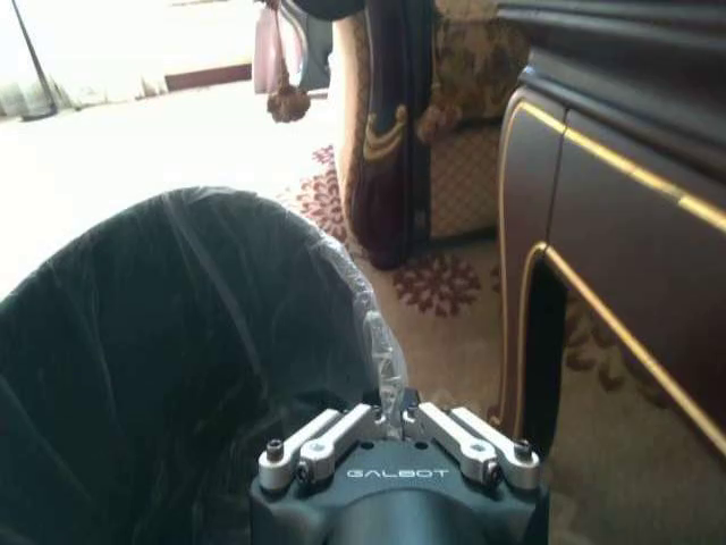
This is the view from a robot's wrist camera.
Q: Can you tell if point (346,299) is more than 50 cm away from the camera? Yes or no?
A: no
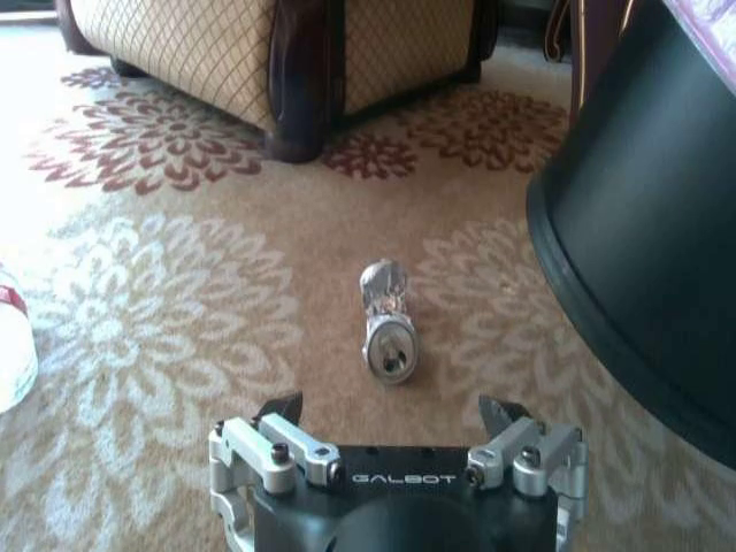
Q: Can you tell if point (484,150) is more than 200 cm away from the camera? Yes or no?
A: no
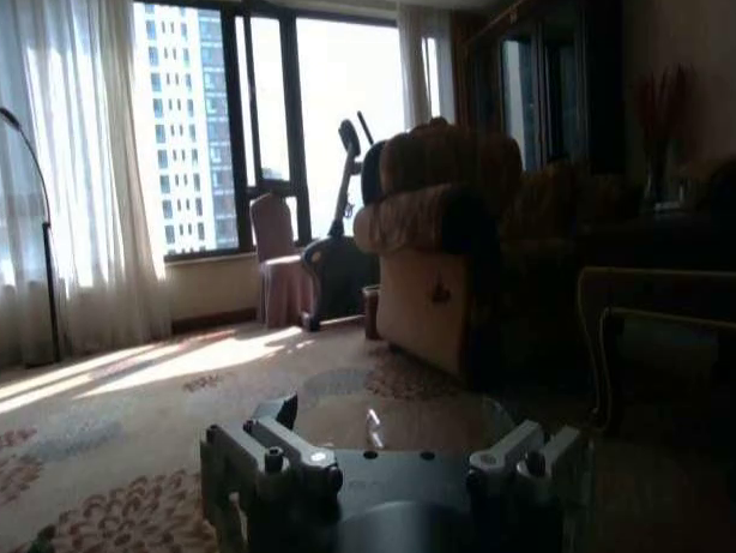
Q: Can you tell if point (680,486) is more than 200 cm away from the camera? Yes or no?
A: no
